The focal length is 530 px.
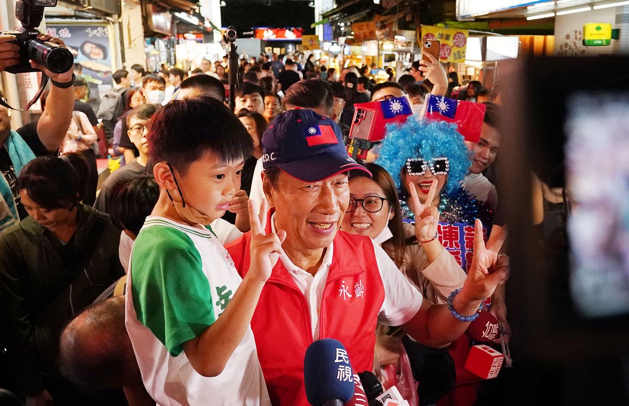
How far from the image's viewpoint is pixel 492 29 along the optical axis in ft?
54.5

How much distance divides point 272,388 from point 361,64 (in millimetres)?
23251

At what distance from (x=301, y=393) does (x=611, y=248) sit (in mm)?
1043

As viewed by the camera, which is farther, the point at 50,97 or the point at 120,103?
the point at 120,103

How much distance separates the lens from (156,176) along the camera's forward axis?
1454 millimetres

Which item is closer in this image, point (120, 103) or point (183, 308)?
point (183, 308)

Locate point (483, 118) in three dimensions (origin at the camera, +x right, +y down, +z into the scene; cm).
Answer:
(100, -50, 317)

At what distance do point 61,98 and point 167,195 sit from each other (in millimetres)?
1749

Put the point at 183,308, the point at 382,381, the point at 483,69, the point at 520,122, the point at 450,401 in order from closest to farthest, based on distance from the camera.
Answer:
the point at 520,122, the point at 183,308, the point at 382,381, the point at 450,401, the point at 483,69

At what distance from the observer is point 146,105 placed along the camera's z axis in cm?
416

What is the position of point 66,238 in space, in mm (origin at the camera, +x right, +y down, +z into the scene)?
(-1233, 177, 2660)

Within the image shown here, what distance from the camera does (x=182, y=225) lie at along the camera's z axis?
141cm

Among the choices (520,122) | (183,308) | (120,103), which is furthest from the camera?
(120,103)

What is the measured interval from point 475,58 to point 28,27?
13.4m

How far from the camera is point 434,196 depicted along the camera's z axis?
272cm

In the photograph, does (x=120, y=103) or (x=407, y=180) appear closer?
(x=407, y=180)

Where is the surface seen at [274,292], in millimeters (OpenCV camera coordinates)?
(-124, 280, 1668)

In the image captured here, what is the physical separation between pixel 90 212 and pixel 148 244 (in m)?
1.59

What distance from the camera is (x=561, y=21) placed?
8898 millimetres

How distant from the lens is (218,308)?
55.6 inches

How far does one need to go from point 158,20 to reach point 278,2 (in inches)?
1469

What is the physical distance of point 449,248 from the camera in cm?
261

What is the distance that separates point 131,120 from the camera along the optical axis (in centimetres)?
408
